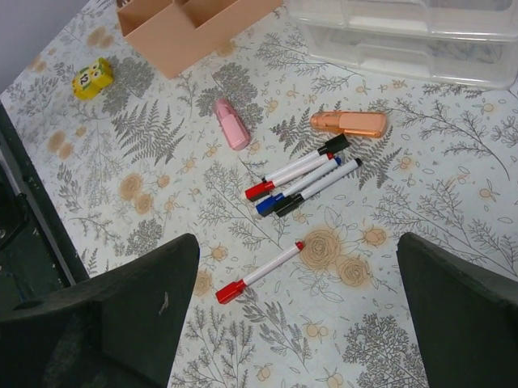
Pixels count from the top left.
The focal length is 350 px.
If you widened the canvas to add room next to the orange highlighter @ [350, 123] on the side away from the pink highlighter @ [235, 132], which edge would you extend, right or left?
[A] right [B] left
A
Reading the image from its top edge downward, does the red-capped white marker @ [232, 290] come before the pink highlighter @ [235, 132]?
[A] yes [B] no
B
If you number the objects in this photo along a horizontal line so that the pink highlighter @ [235, 132] gets a larger number than the orange highlighter @ [350, 123], do you start counting from the right or left?
[A] right [B] left
A
In OpenGL-style texture coordinates with v = 0 at the bottom of the image, which has the smaller v, the red-capped white marker @ [232, 290] or the orange highlighter @ [350, 123]?
[A] the red-capped white marker [B] the orange highlighter
A
